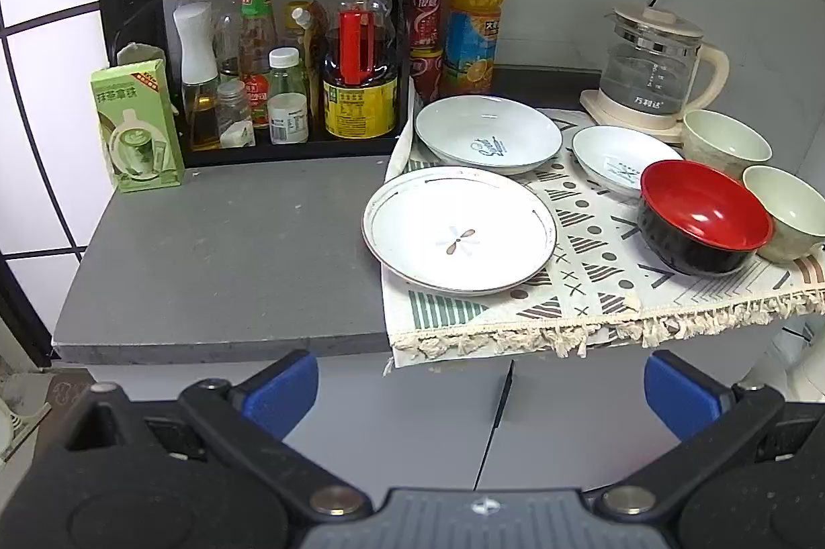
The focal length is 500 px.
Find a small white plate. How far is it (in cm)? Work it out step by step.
Location: (460, 231)
Edges: (363, 214), (553, 246)
Apparent span = sqrt((553 - 363)^2 + (246 - 214)^2) = 193 px
Real span ≈ 19.5 cm
Distance = focal length * real span / apparent span = 500 * 19.5 / 193 = 50.5 cm
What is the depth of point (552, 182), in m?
0.633
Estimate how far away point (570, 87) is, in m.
0.847
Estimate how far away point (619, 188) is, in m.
0.610
